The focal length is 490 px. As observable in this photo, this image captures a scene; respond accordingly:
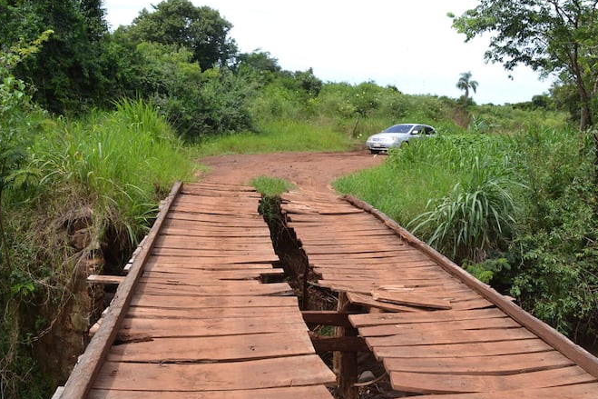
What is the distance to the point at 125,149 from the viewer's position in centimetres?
738

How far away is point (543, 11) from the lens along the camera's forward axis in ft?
29.7

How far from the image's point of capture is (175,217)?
260 inches

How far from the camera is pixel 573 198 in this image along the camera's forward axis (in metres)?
7.01

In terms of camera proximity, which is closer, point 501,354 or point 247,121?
point 501,354

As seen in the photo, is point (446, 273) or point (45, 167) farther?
point (45, 167)

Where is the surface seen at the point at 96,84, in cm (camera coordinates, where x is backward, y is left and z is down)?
(-1314, 534, -302)

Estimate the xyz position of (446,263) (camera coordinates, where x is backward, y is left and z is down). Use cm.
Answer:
(-528, -159, 68)

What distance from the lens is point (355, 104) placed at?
86.9 feet

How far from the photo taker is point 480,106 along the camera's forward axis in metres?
35.7

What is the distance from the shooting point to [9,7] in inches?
423

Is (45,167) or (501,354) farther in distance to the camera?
(45,167)

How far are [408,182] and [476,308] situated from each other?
17.2 ft

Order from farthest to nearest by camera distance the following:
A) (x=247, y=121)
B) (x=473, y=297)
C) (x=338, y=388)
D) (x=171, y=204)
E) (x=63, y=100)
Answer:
(x=247, y=121), (x=63, y=100), (x=171, y=204), (x=338, y=388), (x=473, y=297)

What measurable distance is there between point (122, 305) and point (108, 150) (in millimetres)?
3877

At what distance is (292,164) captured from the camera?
1301cm

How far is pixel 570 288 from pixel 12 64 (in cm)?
800

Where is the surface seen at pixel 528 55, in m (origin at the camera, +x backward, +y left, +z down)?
(-10.14, -4.75, -2.97)

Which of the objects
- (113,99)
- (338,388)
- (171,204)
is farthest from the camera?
(113,99)

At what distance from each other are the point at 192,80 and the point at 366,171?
8.04 meters

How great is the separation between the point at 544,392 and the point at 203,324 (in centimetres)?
231

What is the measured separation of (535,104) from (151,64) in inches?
1118

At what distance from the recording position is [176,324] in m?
3.65
